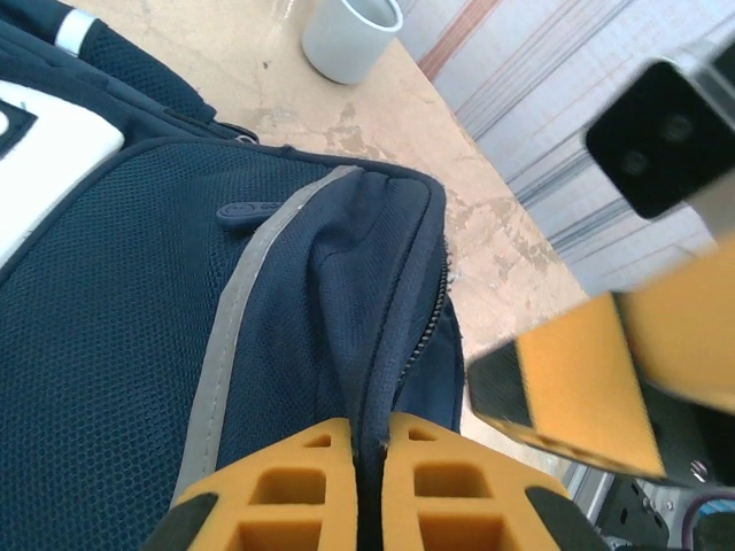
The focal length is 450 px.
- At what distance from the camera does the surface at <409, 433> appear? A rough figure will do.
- 8 cm.
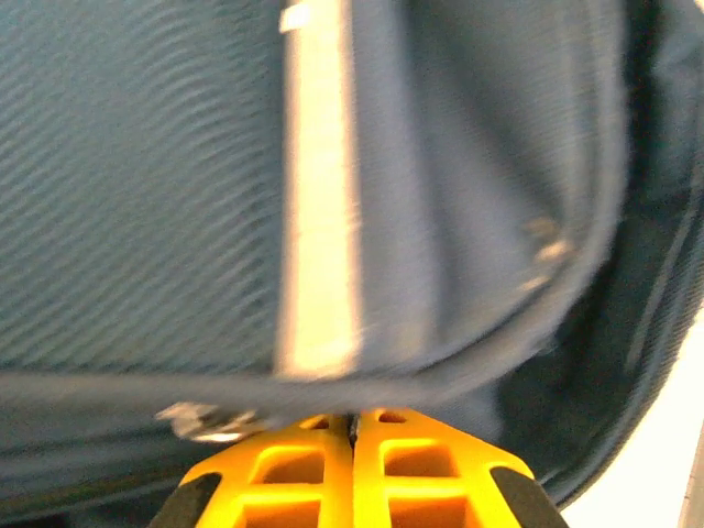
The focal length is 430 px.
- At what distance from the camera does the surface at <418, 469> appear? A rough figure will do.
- 7 cm.
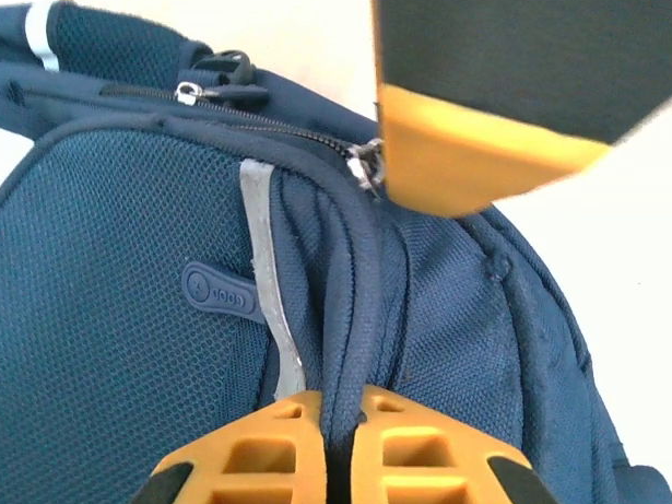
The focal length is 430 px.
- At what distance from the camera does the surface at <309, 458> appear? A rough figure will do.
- 6 cm.
